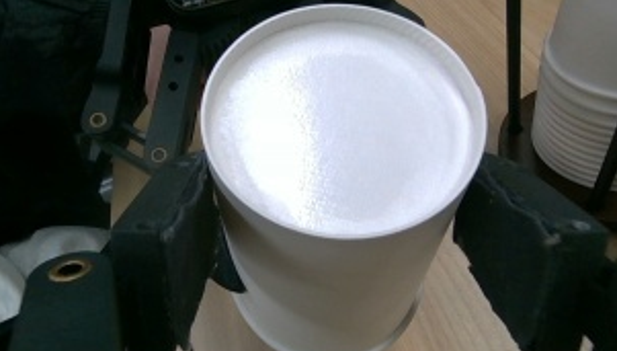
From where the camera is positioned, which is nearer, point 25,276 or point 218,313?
point 218,313

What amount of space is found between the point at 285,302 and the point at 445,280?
162mm

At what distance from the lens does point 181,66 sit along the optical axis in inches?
5.87

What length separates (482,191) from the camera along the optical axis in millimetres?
87

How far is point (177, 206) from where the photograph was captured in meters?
0.074

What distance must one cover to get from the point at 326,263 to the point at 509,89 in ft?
0.688

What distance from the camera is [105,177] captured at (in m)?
0.378

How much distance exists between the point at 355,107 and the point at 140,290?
52 mm

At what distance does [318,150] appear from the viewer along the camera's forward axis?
0.283ft

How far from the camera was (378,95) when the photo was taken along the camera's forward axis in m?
0.091

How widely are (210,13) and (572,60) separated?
0.520 ft

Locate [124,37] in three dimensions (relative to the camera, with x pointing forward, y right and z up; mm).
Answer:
(148, -63, 47)

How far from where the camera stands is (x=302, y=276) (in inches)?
3.40

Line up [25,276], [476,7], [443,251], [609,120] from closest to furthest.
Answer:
1. [609,120]
2. [443,251]
3. [25,276]
4. [476,7]

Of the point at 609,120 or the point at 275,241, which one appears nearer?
the point at 275,241

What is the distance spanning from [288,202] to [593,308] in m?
0.052

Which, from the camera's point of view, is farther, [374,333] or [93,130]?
[93,130]

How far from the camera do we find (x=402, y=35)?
9.6 cm

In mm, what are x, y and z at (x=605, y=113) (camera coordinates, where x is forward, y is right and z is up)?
(197, 131, 27)

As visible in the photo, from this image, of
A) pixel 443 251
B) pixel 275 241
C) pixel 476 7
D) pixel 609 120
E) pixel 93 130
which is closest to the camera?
pixel 275 241

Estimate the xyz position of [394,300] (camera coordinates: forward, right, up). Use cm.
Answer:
(10.0, 1.9, -2.8)

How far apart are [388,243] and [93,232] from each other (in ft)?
1.081

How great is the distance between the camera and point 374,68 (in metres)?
0.094
